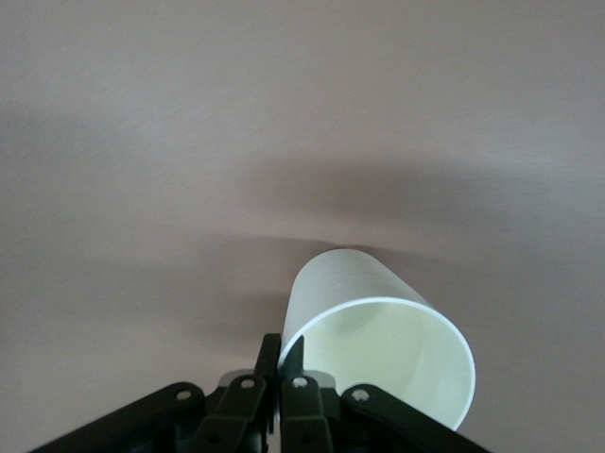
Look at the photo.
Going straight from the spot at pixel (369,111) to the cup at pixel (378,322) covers 121 mm.
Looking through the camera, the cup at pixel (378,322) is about 213 mm away.
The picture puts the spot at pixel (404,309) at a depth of 204 mm.
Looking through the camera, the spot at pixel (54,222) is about 215 mm away.
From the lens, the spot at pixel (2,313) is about 225 mm away.
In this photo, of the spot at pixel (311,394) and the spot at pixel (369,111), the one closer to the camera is the spot at pixel (311,394).
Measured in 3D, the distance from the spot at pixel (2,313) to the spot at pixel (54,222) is 70 mm.
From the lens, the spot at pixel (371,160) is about 211 mm away.
